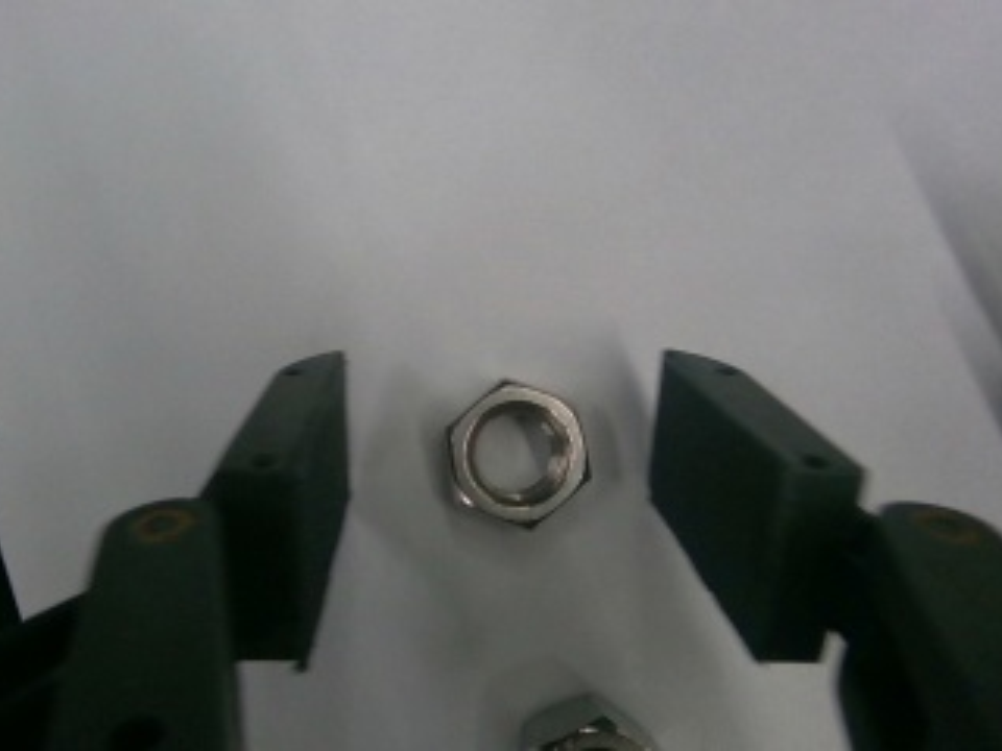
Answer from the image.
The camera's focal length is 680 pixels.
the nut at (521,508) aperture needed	2.2 cm
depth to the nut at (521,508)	10.1 cm
